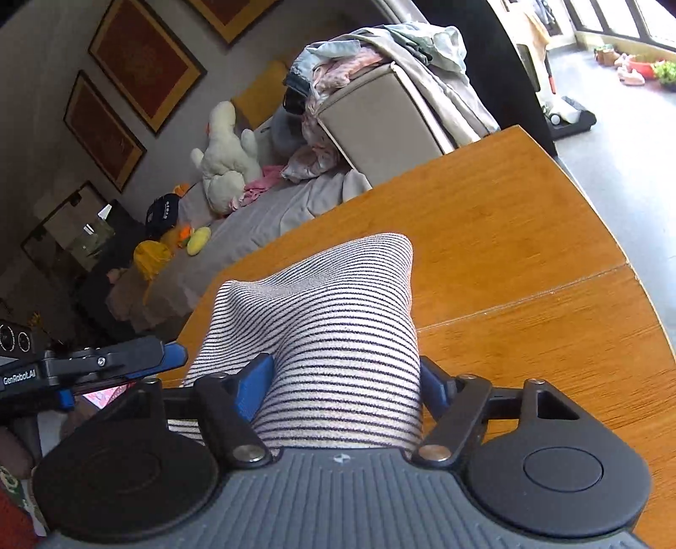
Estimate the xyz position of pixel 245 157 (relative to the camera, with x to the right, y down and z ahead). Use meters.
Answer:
(-0.471, -0.634, 1.404)

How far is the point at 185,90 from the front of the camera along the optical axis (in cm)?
152.0

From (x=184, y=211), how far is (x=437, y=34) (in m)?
1.895

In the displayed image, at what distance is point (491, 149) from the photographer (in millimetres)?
306

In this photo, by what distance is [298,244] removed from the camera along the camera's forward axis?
438 mm

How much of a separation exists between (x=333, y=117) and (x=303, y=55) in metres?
0.197

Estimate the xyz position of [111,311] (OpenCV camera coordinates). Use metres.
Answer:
(-1.859, 0.201, 2.048)

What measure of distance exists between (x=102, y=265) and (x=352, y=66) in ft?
8.478

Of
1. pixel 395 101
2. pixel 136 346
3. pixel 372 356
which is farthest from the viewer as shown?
pixel 395 101

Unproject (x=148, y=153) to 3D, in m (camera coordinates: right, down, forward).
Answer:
(-1.496, -1.033, 1.952)

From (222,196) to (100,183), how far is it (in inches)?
77.80

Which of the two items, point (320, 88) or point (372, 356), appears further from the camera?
point (320, 88)

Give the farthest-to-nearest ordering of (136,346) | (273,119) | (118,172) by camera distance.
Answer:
1. (118,172)
2. (273,119)
3. (136,346)

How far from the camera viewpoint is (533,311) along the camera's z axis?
0.154 m

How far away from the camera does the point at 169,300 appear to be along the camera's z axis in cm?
159.8

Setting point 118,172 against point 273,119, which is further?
point 118,172

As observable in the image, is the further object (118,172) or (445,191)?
(118,172)

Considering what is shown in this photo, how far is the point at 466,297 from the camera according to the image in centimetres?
19.3

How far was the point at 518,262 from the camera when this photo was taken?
18.4 cm

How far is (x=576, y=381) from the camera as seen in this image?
11.2 cm

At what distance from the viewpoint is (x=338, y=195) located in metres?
0.854

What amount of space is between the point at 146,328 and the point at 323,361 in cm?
237.1

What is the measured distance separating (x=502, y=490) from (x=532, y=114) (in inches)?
53.06
